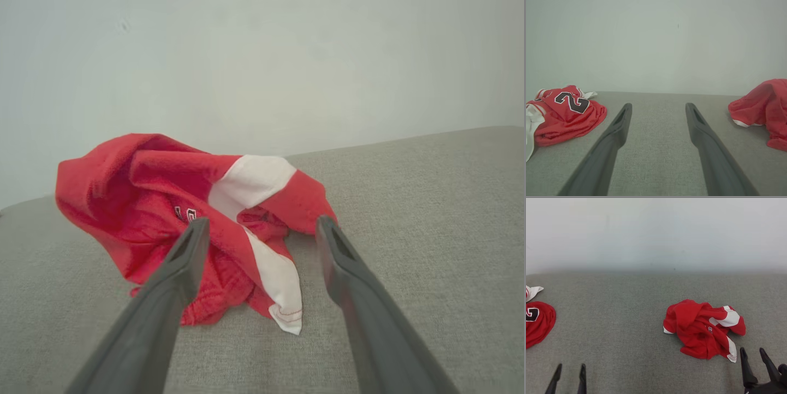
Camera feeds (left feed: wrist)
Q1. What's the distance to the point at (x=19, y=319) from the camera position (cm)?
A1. 24.6

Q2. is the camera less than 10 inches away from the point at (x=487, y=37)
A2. No.

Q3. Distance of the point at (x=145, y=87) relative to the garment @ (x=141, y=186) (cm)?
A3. 45.2

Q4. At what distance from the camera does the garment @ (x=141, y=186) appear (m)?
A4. 0.201

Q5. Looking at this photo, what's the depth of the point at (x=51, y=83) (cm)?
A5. 58.9

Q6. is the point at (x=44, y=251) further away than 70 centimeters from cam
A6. No.

